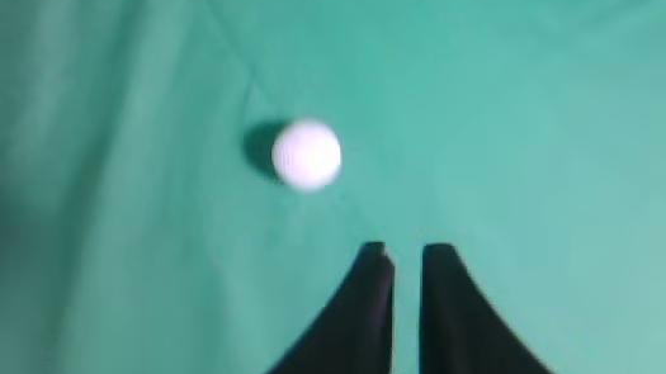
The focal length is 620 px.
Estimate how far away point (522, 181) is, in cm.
41.5
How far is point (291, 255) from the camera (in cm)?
40.7
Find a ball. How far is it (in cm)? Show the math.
Pixel: (306, 155)
Endpoints: (306, 121), (306, 190)
Apparent size = 190 - 121 = 69 px
True size: about 4.4 cm
Depth = focal length * true size / apparent size = 620 * 4.4 / 69 = 39.5 cm
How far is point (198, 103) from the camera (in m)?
0.462
